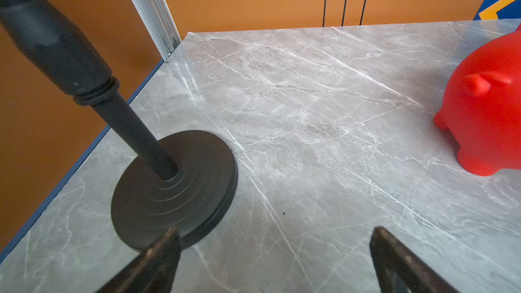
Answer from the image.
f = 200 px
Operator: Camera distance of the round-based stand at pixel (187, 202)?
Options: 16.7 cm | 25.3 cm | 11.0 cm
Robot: 16.7 cm
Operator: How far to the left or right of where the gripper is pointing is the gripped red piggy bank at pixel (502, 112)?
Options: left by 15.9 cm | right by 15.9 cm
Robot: right by 15.9 cm
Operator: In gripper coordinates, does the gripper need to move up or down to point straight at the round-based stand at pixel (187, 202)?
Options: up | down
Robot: down
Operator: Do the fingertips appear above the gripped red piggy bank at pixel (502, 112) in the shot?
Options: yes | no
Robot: no
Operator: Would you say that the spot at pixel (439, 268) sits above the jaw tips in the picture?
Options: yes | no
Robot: no
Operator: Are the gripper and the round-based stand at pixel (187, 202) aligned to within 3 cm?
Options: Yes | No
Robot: No
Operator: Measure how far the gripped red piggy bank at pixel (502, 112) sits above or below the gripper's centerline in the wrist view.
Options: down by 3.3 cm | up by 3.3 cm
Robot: up by 3.3 cm
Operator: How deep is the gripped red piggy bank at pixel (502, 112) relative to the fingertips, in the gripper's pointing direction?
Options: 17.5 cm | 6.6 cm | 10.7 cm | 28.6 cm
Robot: 6.6 cm
